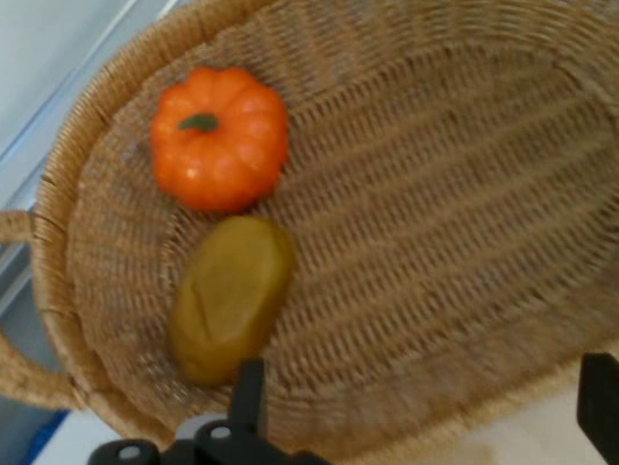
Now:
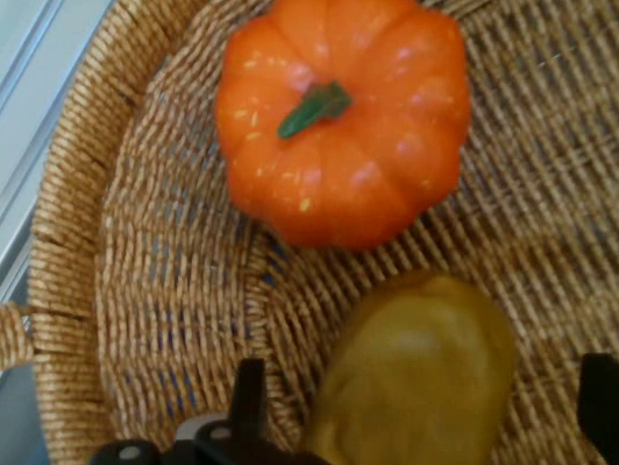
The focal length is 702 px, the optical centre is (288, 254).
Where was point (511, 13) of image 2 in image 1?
[319, 103]
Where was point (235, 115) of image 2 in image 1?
[160, 128]
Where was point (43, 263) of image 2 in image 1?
[44, 192]
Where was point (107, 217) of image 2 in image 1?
[82, 182]
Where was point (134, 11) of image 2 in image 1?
[112, 71]
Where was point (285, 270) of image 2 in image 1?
[185, 235]
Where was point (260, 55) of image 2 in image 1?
[175, 99]
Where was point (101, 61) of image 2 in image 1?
[91, 94]
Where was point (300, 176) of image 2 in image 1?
[191, 159]
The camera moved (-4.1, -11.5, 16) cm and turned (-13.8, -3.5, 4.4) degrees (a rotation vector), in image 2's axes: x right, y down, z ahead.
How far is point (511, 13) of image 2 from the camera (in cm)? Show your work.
In image 1: (319, 103)
Lens distortion: small
Corrected for the turn = (319, 103) rotated by (13.8, 3.5, -4.4) degrees = (347, -92)
Disparity in x = 347 - 511 = -164 px
Pixels from centre = 347 - 288 = 59 px
Depth = (focal length · move right - pixels from centre · move ahead) / disparity = (702 · (-4.1) - 59 · 16) / (-164) = (-2878.2 - 944) / (-164) = -3822.2 / (-164) = 23.3 cm
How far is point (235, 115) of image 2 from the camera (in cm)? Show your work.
In image 1: (160, 128)
Lens distortion: small
Corrected for the turn = (160, 128) rotated by (13.8, 3.5, -4.4) degrees = (180, -46)
Disparity in y = -46 - 115 = -161 px
Pixels from centre = -46 - 254 = -300 px
Depth = (focal length · move down - pixels from centre · move ahead) / disparity = (702 · (-11.5) - (-300) · 16) / (-161) = (-8073 - (-4800)) / (-161) = -3273 / (-161) = 20.3 cm
